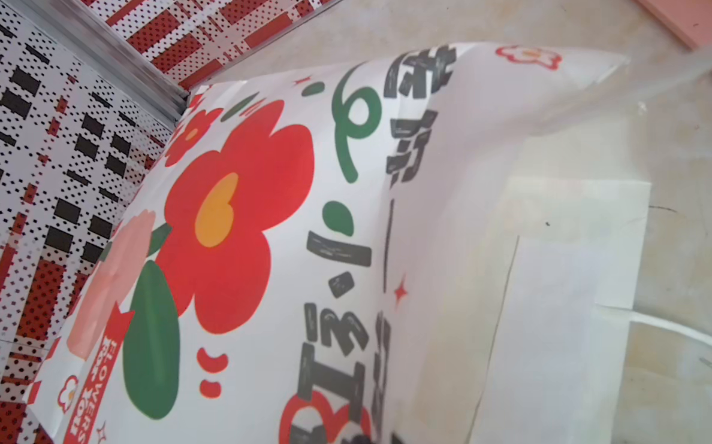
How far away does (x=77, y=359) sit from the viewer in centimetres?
17.1

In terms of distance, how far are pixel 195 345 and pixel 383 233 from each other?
72 millimetres

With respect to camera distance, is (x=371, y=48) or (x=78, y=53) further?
(x=78, y=53)

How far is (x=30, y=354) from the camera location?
1.138 ft

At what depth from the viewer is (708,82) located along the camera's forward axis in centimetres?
23.2

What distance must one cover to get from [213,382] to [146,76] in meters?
0.515

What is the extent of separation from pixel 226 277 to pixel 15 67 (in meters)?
0.431

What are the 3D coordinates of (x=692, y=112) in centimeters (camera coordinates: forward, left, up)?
(22.9, -19.9, 6.1)

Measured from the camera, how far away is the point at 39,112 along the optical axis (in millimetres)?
425

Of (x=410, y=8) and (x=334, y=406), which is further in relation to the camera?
(x=410, y=8)

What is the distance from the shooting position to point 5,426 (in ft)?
1.038

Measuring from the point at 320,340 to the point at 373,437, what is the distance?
34 mm

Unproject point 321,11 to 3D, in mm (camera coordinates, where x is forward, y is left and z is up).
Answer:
(499, 40, 240)

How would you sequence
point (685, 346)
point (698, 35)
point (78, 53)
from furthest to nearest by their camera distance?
1. point (78, 53)
2. point (698, 35)
3. point (685, 346)

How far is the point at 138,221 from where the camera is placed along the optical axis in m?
0.186

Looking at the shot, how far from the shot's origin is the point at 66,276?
15.53 inches

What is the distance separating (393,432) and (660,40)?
302 millimetres

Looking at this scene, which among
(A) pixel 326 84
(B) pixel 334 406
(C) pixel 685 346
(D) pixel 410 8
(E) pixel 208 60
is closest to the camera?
(B) pixel 334 406

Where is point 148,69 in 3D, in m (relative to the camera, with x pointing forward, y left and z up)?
(0.540, 0.266, 0.183)

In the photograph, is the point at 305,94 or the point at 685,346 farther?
the point at 685,346

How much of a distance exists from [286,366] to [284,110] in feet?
0.309

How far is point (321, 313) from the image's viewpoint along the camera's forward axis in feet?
0.406

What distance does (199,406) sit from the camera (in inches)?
5.05
